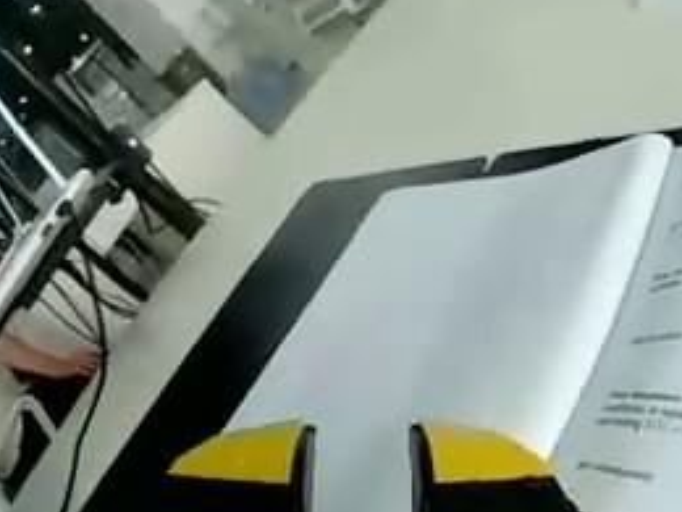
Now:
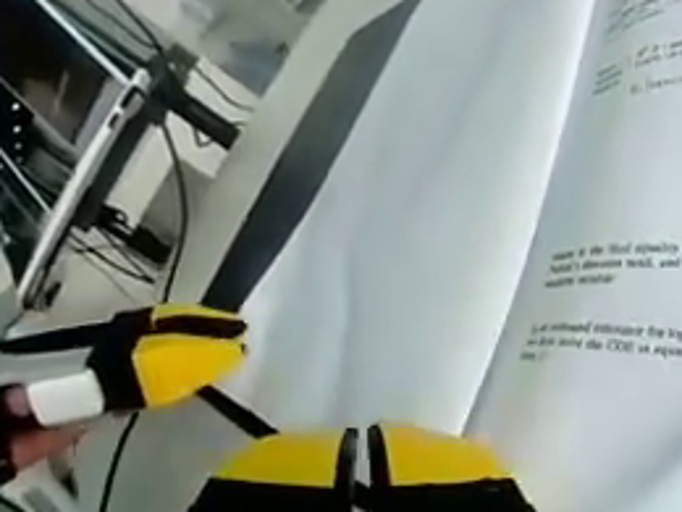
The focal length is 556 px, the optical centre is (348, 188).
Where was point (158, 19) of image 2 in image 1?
[175, 20]
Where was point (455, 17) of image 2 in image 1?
[407, 273]
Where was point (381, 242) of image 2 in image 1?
out of view
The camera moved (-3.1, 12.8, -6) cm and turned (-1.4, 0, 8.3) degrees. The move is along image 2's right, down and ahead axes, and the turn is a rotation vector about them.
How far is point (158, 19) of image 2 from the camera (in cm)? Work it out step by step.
Match in image 1: (175, 20)
Lens distortion: too large to triangulate
Depth by eye ~ 405.2 cm
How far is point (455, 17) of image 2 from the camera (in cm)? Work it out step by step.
Match in image 1: (407, 273)
Lens distortion: too large to triangulate
Depth by eye ~ 30.8 cm
